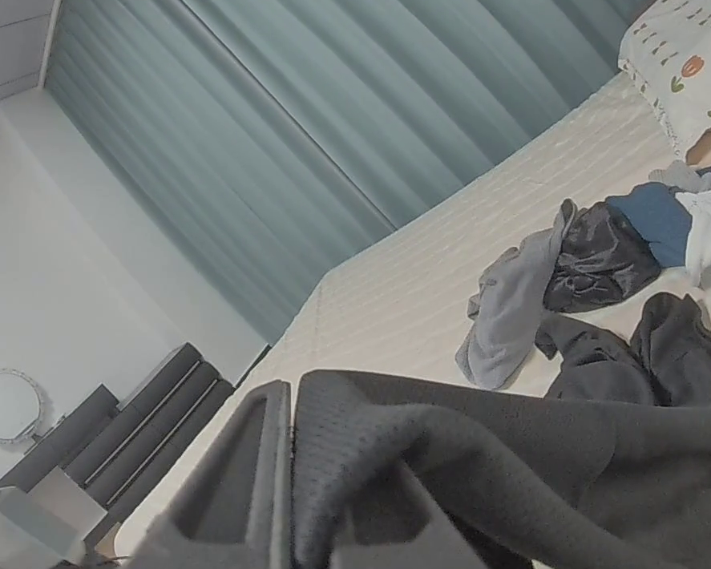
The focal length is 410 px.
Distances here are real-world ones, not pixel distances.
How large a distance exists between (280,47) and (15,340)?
2.622 m

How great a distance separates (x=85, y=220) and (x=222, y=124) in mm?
1393

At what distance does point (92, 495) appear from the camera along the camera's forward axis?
2176 mm

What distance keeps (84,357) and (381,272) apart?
237.4 centimetres

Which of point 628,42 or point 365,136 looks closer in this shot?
point 628,42

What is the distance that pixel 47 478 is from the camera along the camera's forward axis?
2.141 m

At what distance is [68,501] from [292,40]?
298.9 centimetres

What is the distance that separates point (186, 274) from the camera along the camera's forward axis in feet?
9.862

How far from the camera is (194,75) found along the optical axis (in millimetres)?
1939

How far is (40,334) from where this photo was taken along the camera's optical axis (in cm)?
246.3

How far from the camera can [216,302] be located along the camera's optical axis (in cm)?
312.0

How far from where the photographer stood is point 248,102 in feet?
6.329

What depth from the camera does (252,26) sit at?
5.388ft

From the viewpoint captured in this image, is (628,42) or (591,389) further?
(628,42)

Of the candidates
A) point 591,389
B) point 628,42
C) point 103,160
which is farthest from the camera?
point 103,160

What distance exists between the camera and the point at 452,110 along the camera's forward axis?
5.258ft

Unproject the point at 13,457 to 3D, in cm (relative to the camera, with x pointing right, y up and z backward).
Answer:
(-212.1, -128.2, -215.8)

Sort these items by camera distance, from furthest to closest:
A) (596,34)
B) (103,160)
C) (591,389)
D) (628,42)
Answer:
1. (103,160)
2. (596,34)
3. (628,42)
4. (591,389)

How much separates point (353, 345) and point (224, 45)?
5.231ft

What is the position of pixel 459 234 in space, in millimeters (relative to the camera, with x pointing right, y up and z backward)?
(303, 136, -1202)

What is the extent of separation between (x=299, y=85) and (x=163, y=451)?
94.35 inches

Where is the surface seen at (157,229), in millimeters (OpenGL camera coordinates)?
(-1506, 370, -2933)

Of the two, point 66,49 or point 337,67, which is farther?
point 66,49
